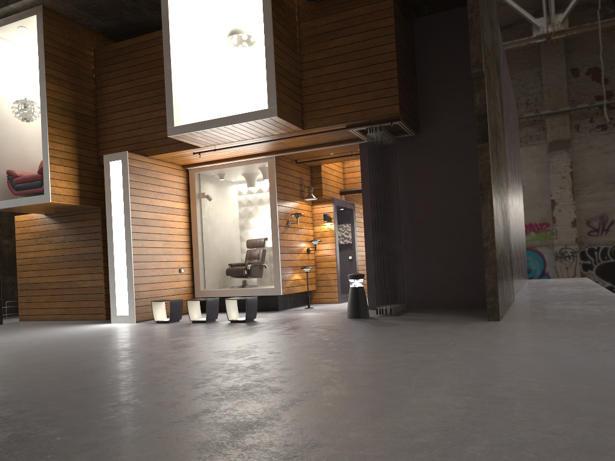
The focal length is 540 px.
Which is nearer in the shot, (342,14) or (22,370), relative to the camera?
(22,370)

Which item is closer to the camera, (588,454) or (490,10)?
(588,454)

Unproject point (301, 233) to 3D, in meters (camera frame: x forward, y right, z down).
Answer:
(11.32, -0.12, 0.06)

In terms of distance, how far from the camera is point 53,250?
435 inches

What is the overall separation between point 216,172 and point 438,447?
959 centimetres

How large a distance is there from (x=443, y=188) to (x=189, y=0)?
5.43 m

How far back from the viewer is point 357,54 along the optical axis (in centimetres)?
846

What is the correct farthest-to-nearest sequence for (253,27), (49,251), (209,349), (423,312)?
(49,251)
(253,27)
(423,312)
(209,349)

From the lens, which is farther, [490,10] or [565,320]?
[490,10]

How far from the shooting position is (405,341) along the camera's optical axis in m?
5.56

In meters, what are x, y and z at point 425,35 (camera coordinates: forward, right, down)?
(9.46, 2.04, -3.37)

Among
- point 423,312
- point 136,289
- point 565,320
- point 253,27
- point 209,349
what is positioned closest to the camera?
point 209,349

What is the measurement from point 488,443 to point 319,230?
31.4 feet

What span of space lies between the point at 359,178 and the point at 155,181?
4.96 metres

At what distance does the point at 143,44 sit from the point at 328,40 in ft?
12.3

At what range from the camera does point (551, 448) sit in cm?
225

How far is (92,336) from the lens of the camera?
763cm

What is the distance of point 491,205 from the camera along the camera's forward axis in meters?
6.97

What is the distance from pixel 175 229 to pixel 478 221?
5.77 metres

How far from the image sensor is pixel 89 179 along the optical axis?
1034 centimetres

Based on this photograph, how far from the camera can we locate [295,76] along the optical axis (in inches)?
342

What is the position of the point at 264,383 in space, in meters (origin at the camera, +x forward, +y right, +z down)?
(3.84, -0.31, 1.11)

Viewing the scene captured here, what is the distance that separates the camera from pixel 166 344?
20.8ft
